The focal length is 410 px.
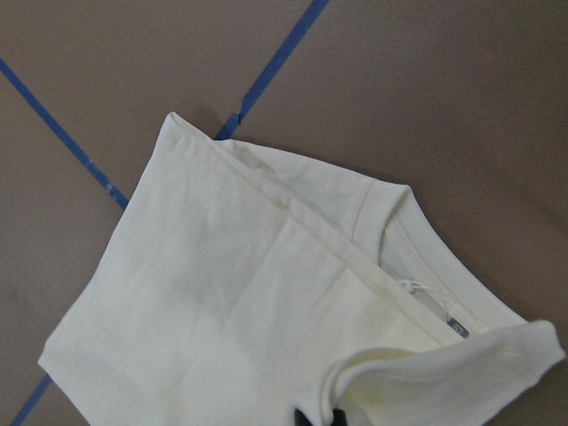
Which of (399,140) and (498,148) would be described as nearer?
(498,148)

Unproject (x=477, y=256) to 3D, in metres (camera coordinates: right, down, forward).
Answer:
(0.120, 0.028, 0.256)

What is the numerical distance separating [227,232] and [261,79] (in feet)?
0.389

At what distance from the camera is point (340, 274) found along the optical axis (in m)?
0.287

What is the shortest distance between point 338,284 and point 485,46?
0.580 ft

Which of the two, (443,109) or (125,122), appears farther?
(125,122)

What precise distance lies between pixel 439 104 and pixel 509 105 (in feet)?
0.129

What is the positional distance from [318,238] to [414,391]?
132 millimetres

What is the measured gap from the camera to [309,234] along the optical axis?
0.294 m

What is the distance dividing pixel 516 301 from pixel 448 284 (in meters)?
0.040

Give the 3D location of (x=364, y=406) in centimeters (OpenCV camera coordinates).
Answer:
(3.3, 8.2, 17.2)

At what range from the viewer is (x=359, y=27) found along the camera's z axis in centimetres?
27.1

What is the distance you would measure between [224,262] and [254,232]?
3.6 cm

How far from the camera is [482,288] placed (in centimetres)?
25.5

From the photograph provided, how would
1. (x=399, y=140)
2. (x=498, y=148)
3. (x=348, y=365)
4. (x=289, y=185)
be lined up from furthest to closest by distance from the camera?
(x=289, y=185), (x=399, y=140), (x=498, y=148), (x=348, y=365)

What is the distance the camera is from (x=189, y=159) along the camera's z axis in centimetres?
32.8

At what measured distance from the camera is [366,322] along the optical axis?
0.925 feet

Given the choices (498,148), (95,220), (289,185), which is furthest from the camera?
(95,220)

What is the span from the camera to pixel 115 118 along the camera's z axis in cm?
35.8

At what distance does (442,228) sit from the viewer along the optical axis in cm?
26.2

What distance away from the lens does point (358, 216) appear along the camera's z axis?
0.919 feet

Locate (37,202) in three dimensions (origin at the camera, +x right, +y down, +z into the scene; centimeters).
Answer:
(-24.3, -0.9, 40.2)

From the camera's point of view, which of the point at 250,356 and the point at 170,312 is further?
the point at 170,312
